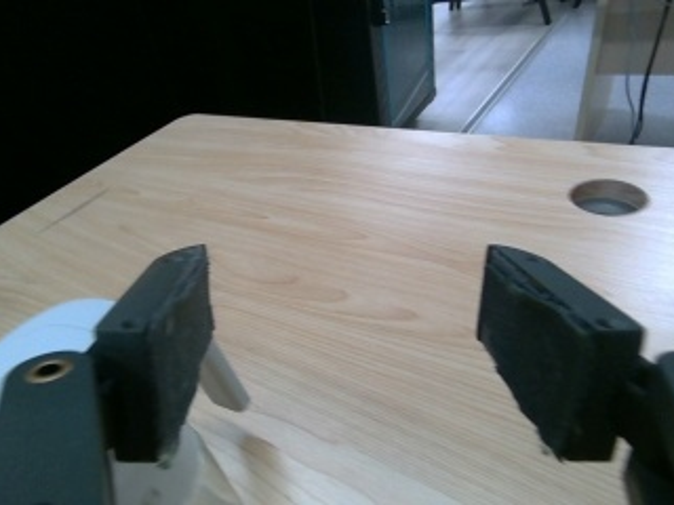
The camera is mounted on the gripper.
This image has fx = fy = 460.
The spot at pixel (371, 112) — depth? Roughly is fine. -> 152 cm from the camera.
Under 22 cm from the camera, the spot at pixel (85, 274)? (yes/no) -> No
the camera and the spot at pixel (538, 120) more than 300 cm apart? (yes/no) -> No
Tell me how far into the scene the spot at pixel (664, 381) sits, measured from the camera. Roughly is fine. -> Looks like 6 cm.
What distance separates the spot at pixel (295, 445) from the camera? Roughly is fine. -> About 23 cm.
